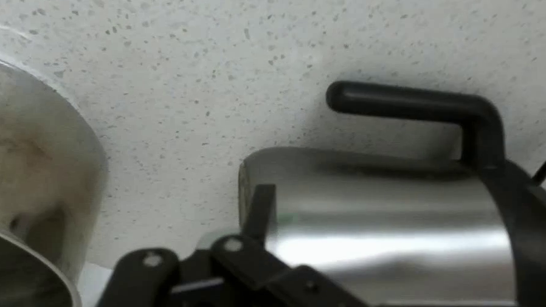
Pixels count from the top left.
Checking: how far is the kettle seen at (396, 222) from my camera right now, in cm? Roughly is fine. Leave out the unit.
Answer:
23
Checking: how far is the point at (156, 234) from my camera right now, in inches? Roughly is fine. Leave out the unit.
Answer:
15
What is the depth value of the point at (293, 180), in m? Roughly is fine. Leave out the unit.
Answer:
0.24
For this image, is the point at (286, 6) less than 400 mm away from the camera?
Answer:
yep
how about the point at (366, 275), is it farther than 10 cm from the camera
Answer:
yep
